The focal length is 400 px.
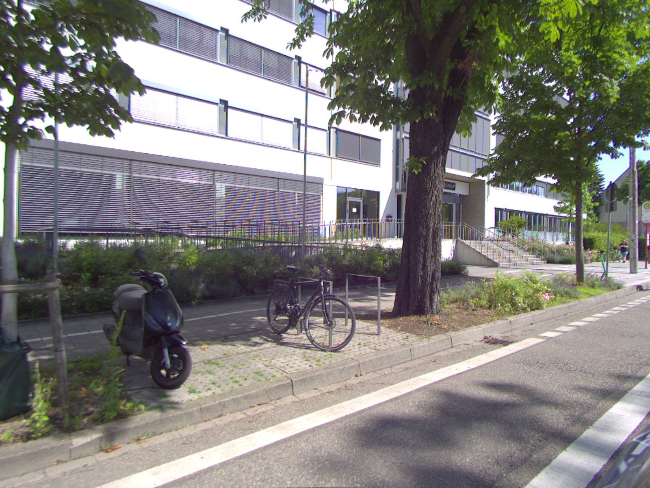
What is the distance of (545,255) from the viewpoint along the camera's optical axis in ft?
81.6

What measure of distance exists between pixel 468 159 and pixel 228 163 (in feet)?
63.2

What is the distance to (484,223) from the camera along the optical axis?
90.7 ft

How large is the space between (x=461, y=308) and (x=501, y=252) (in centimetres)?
1567

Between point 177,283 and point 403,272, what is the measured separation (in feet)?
15.3

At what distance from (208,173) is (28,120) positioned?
45.5ft

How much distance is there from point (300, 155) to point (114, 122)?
16.1 metres

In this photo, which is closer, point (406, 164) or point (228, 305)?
point (406, 164)

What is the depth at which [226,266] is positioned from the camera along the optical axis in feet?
31.3

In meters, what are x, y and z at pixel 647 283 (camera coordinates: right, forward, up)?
(11.51, 14.50, -1.34)

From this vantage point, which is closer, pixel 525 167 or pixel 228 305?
pixel 228 305

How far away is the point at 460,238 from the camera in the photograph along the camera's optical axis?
27401mm

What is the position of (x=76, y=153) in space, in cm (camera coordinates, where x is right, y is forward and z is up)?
(-867, 1398, 306)

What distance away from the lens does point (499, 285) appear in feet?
29.4

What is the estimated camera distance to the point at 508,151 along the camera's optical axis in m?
14.7

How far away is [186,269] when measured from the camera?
9082 mm

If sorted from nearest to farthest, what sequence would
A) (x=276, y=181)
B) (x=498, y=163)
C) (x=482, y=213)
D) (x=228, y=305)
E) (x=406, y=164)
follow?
(x=406, y=164) → (x=228, y=305) → (x=498, y=163) → (x=276, y=181) → (x=482, y=213)

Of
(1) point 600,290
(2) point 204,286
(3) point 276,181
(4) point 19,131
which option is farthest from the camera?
(3) point 276,181

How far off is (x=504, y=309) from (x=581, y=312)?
2.27 meters

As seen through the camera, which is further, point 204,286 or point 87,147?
point 87,147

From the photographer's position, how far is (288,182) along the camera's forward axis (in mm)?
19859

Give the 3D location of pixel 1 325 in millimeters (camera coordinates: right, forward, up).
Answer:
(-5147, 6389, -1250)

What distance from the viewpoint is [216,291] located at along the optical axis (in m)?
8.96
